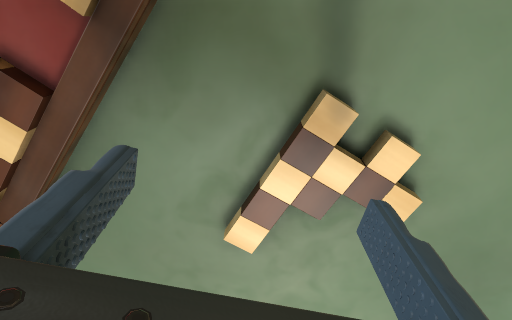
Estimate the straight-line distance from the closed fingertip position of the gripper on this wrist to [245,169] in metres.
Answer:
0.064

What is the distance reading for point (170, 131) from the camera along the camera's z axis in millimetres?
205

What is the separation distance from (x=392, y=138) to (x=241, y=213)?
10.5 centimetres

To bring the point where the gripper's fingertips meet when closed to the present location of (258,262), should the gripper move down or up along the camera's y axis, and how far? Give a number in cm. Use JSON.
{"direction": "down", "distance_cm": 6.3}

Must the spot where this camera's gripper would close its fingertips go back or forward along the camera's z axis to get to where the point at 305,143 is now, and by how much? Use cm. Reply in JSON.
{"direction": "forward", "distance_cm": 4.2}

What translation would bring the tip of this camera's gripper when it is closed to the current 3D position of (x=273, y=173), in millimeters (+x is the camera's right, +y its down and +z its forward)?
(12, -7, 50)

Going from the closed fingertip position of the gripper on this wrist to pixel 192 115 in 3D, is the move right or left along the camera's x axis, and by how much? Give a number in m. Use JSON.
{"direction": "left", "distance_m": 0.038}

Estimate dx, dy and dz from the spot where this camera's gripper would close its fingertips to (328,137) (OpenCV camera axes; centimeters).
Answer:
(4.4, -2.9, 4.0)

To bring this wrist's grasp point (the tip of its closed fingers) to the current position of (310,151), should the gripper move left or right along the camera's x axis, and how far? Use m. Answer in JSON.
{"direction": "right", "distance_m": 0.034}

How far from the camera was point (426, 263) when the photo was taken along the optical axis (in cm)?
11.2

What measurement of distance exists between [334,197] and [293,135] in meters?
0.049

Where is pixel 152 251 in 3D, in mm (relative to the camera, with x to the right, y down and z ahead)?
(-78, 69, 244)

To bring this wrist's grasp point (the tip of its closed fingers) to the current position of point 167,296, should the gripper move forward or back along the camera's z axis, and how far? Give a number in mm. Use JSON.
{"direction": "back", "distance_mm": 92}

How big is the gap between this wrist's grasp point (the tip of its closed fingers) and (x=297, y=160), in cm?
5.5

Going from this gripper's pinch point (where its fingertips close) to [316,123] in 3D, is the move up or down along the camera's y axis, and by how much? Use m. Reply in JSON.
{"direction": "up", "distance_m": 0.036}

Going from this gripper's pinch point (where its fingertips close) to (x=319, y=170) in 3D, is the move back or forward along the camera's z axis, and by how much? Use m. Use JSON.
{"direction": "forward", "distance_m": 0.049}

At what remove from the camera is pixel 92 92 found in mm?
172

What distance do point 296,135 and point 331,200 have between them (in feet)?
0.166

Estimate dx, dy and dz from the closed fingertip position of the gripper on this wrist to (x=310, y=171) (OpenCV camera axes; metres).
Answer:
(0.035, -0.008, 0.049)

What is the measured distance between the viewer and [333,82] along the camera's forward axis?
19.2cm
